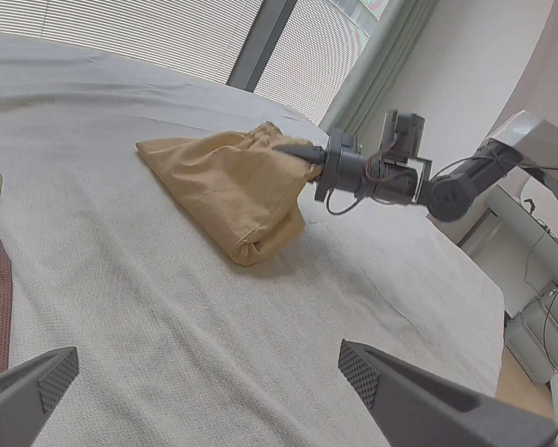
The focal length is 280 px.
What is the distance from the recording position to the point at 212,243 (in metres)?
0.331

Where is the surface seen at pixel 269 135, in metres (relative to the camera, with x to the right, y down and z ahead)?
(-0.012, -0.132, 0.415)

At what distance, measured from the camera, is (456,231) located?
2225mm

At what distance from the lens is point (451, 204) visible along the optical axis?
1.293ft

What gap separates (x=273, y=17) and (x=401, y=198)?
4.308 feet

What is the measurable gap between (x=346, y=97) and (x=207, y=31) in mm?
1014

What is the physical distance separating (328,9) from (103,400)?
1.863 metres

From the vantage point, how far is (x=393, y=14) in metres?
1.530

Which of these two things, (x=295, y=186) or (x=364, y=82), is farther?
(x=364, y=82)

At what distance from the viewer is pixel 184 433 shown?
16.2 centimetres

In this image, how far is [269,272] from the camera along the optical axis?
0.350m

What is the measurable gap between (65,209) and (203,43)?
1316 mm

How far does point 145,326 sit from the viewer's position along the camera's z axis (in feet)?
0.677

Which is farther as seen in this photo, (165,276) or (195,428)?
(165,276)

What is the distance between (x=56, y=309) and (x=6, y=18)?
120.9 centimetres

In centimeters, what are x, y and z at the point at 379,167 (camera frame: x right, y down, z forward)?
(14.3, -7.7, 39.3)

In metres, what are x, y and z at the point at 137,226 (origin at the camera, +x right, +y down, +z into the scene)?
(-0.153, 0.005, 0.279)

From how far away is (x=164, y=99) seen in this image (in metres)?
0.625

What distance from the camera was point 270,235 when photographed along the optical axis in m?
0.347

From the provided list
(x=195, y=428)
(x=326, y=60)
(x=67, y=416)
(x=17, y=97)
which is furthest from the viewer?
(x=326, y=60)

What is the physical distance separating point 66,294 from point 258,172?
0.268m

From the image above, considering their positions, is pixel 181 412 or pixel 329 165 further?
pixel 329 165

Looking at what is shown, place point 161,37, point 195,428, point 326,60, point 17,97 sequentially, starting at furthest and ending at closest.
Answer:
point 326,60, point 161,37, point 17,97, point 195,428
